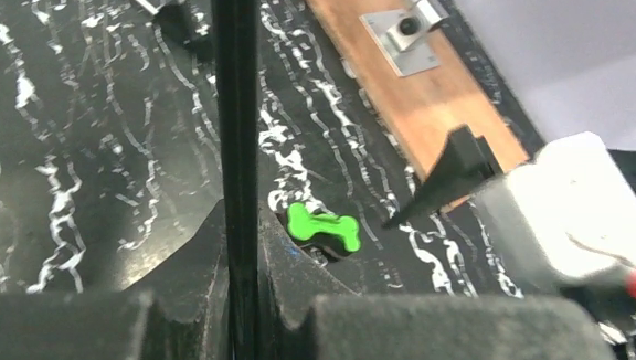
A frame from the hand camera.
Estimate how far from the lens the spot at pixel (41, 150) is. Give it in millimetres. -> Somewhere near 333 millimetres.
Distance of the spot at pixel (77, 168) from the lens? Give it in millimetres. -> Its depth is about 344 millimetres.
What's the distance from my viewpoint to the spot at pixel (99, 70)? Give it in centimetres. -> About 39.0 centimetres from the camera.
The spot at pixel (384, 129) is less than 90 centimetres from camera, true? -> yes
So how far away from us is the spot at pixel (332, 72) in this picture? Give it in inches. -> Looks like 22.5 inches.
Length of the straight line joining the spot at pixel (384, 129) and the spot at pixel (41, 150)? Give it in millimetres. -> ~378 millimetres
